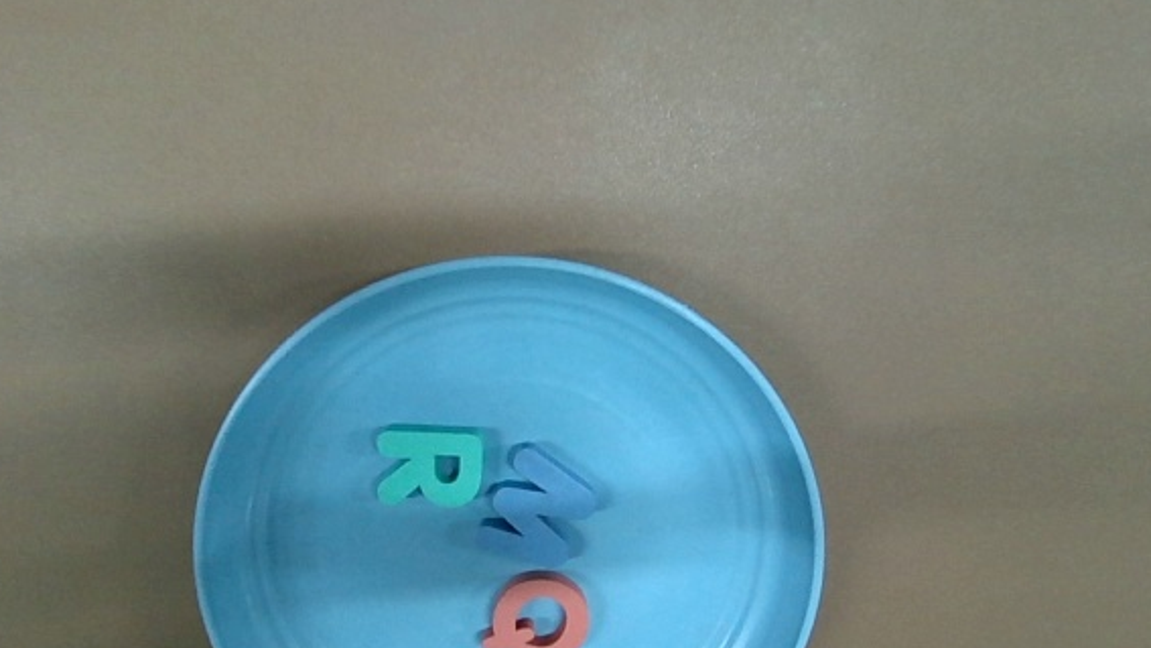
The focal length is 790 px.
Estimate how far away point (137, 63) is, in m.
0.233
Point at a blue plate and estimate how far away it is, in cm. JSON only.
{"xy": [354, 596], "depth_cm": 26.8}
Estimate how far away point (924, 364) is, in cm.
26.0
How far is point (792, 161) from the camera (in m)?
0.244
